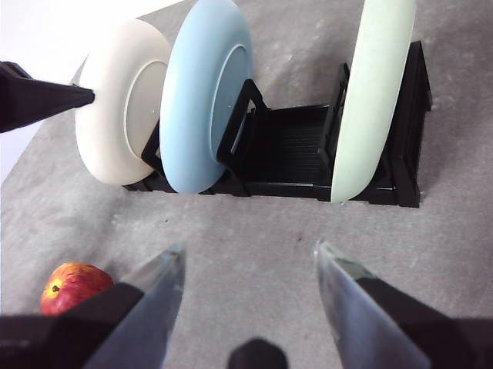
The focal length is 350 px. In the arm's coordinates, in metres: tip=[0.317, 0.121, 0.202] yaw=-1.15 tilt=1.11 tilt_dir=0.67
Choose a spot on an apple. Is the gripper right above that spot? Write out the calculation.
Apple: at (72, 286)
Spot straight below the gripper: (361, 358)
Offset right in the picture ≈ -0.285 m
Offset up in the picture ≈ 0.088 m
Picture right, in the arm's axes = (cos(yaw), sin(yaw)) = (cos(-1.15), sin(-1.15)) = (0.408, -0.913)
Picture up, in the arm's axes = (-sin(yaw), cos(yaw)) = (0.913, 0.408)
Move = offset right × picture right + offset up × picture up = -0.285 × (0.408, -0.913) + 0.088 × (0.913, 0.408) = (-0.036, 0.296) m
Goal = tip + move = (0.317, 0.121) + (-0.036, 0.296) = (0.281, 0.417) m
Length of the move = √((-0.036)² + 0.296²) = 0.298 m
Lined up (within 0.02 m)? 0.298 ≥ 0.02, so no
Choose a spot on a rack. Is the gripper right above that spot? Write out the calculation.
Rack: at (293, 154)
Spot straight below the gripper: (361, 358)
Offset right in the picture ≈ -0.031 m
Offset up in the picture ≈ 0.210 m
Picture right, in the arm's axes = (cos(yaw), sin(yaw)) = (cos(-1.15), sin(-1.15)) = (0.408, -0.913)
Picture up, in the arm's axes = (-sin(yaw), cos(yaw)) = (0.913, 0.408)
Move = offset right × picture right + offset up × picture up = -0.031 × (0.408, -0.913) + 0.210 × (0.913, 0.408) = (0.179, 0.114) m
Goal = tip + move = (0.317, 0.121) + (0.179, 0.114) = (0.496, 0.235) m
Length of the move = √(0.179² + 0.114²) = 0.212 m
Lined up (within 0.02 m)? 0.212 ≥ 0.02, so no
